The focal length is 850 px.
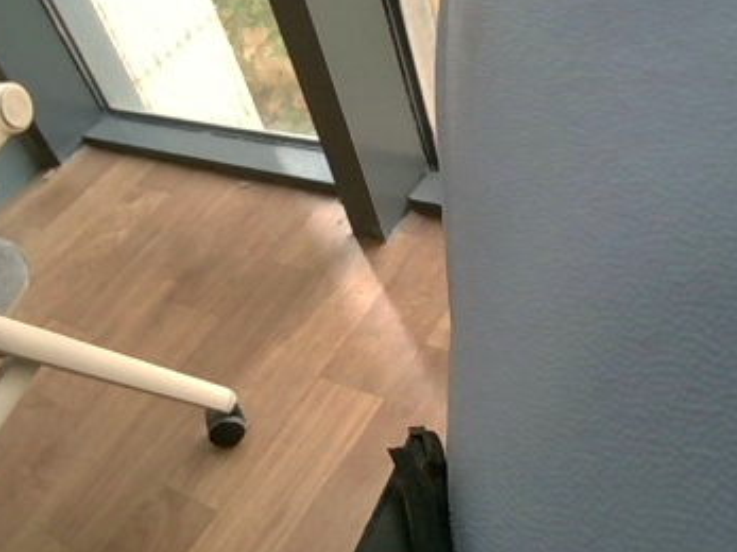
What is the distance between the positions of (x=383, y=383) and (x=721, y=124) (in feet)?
3.136

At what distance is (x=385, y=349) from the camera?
41.43 inches

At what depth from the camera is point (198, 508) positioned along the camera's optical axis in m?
0.951

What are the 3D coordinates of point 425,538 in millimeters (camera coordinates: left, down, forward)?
(-4, 20, 66)

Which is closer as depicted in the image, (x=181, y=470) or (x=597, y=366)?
(x=597, y=366)

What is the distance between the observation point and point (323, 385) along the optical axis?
103.6 centimetres

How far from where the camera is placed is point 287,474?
0.950m

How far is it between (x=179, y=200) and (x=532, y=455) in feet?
4.744

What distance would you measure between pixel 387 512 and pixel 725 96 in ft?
0.137

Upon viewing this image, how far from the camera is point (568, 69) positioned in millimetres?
71

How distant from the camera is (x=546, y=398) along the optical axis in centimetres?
7.1

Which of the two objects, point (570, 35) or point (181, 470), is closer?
point (570, 35)

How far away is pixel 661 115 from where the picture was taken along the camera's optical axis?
0.066 m

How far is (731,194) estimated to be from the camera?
63mm

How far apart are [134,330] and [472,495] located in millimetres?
1207

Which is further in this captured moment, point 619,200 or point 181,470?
point 181,470

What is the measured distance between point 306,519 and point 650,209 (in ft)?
2.874

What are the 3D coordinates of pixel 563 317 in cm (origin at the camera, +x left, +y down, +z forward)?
(-1.6, 0.3, 7.0)

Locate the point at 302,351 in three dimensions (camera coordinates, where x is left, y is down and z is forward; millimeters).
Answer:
(84, 97, 1094)

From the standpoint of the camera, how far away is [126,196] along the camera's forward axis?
1532 millimetres
